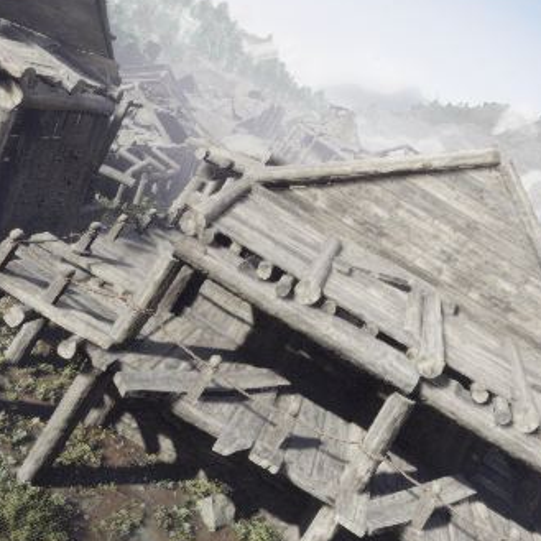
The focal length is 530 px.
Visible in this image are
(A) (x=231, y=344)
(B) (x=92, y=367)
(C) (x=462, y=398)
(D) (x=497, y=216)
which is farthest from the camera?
(A) (x=231, y=344)

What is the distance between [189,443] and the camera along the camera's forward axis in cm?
1171

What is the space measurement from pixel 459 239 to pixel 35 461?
8665 mm

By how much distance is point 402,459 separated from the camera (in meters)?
10.7

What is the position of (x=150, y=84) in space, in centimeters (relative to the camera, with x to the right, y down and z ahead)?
(-1156, -1849, 5171)

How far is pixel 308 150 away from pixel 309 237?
45785 millimetres

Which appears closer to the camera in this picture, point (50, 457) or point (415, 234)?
point (50, 457)

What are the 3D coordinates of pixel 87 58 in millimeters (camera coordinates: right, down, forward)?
(-5833, -6959, 17190)

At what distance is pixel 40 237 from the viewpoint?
11531mm

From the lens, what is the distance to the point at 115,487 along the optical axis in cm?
1066

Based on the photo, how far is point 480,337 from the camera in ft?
33.3

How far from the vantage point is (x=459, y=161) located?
32.7 feet

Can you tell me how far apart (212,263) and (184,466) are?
17.0 feet

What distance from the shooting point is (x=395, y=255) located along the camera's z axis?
35.2 ft

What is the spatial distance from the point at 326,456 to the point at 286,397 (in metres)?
1.52

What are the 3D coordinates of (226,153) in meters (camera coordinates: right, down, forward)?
(-1.29, -3.65, 16.10)

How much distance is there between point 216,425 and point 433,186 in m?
6.02

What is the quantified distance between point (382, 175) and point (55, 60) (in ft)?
28.0

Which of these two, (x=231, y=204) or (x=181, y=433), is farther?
(x=181, y=433)

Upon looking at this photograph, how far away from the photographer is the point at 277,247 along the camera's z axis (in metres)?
9.30

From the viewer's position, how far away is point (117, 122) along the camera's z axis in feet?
72.3

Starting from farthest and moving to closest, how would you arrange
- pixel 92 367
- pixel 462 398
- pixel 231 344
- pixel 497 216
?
1. pixel 231 344
2. pixel 497 216
3. pixel 92 367
4. pixel 462 398

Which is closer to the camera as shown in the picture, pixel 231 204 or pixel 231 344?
pixel 231 204
